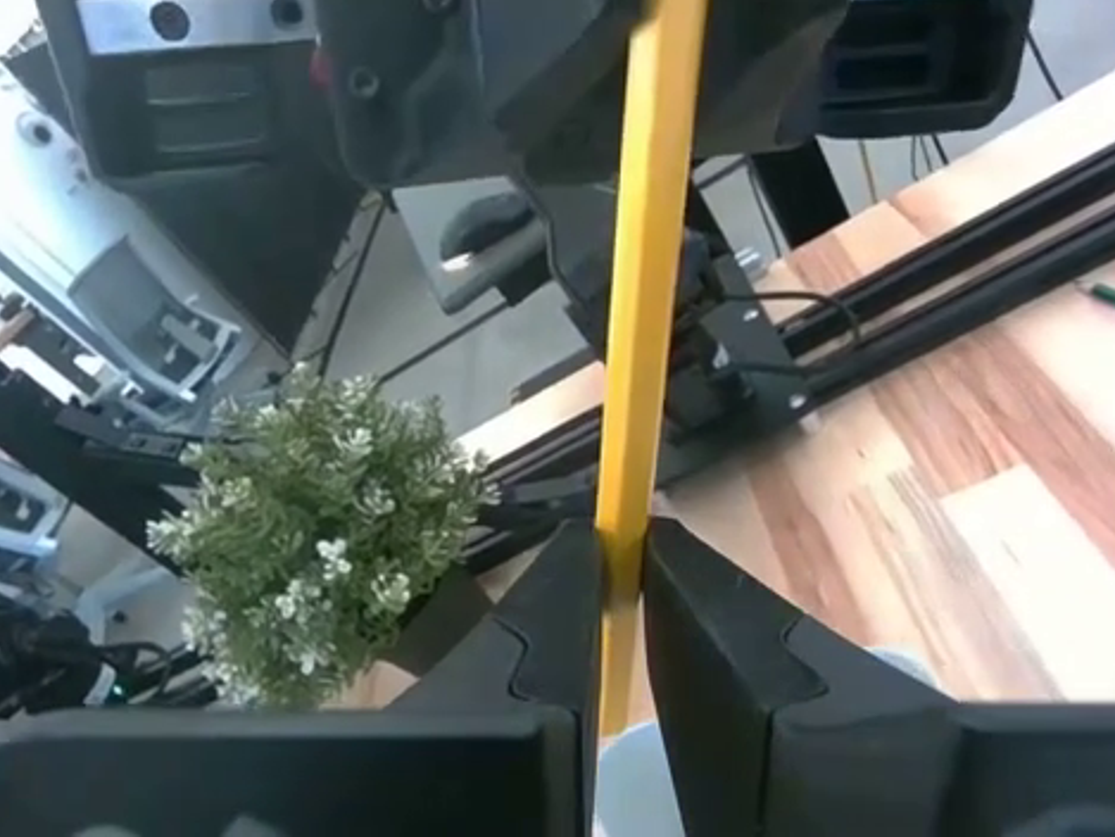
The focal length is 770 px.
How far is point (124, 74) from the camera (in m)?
0.14
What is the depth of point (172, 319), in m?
3.50
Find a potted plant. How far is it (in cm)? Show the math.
Pixel: (317, 536)
Endpoints: (197, 591), (466, 454)
Span in pixels = √((466 − 197)² + (591 − 454)²) = 302 px
True span ≈ 15.4 cm
Depth = focal length × true span / span in pixels = 770 × 15.4 / 302 = 39.3 cm
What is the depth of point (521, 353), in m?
2.58
